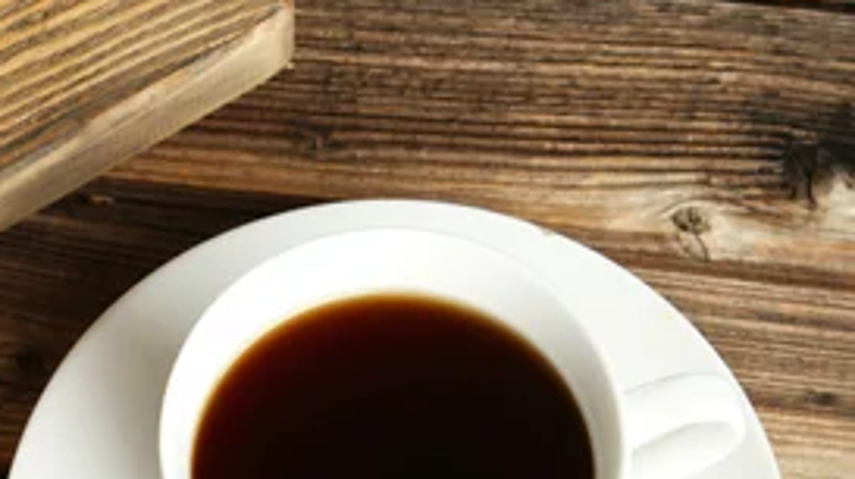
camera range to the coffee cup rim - 603 mm
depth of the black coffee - 599 mm
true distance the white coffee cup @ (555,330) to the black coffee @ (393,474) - 42 mm
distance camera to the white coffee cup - 595 mm
